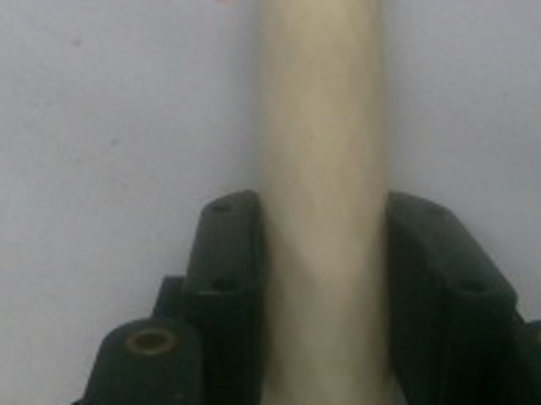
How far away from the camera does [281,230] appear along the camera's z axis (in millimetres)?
89

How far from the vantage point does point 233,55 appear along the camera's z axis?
12.8 cm

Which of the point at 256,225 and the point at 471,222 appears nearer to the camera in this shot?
the point at 256,225

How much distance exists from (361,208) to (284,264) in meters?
0.014

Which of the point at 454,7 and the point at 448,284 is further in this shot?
the point at 454,7

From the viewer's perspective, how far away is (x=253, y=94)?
125 millimetres

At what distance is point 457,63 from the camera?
0.419 feet

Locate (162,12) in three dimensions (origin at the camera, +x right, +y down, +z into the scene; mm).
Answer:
(-23, -40, 131)

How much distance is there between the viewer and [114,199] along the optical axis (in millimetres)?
117

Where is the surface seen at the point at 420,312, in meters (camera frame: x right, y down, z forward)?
(0.019, 0.014, 0.079)

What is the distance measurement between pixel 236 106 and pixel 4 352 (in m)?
0.063

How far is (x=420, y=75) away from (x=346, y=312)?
0.204ft

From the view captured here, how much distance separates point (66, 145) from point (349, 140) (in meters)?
0.059

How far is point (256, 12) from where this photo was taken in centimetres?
13.2

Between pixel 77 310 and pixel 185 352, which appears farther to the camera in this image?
pixel 77 310

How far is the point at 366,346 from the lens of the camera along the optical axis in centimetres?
8.4

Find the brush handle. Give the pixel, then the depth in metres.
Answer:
(324, 103), 0.092 metres

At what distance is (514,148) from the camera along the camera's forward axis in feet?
0.397
